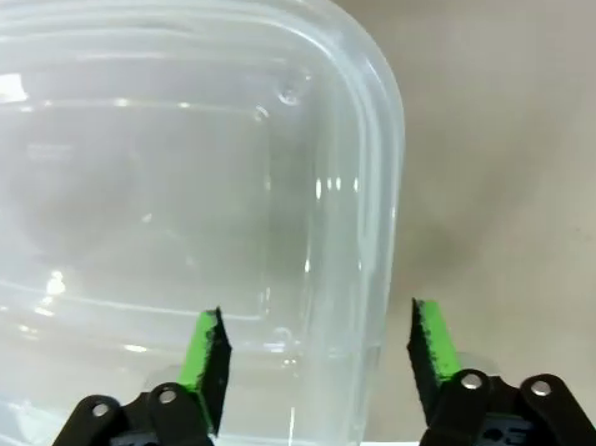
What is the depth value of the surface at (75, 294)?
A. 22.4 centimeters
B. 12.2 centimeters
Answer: A
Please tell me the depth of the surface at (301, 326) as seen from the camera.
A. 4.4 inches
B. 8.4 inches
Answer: B
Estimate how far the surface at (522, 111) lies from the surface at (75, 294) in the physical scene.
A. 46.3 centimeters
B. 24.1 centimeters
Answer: B
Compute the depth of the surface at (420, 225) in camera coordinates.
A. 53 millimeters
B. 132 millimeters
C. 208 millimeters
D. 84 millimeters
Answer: C
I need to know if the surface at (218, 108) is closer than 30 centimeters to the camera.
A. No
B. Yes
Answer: B
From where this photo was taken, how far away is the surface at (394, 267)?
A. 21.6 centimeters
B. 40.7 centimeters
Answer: A
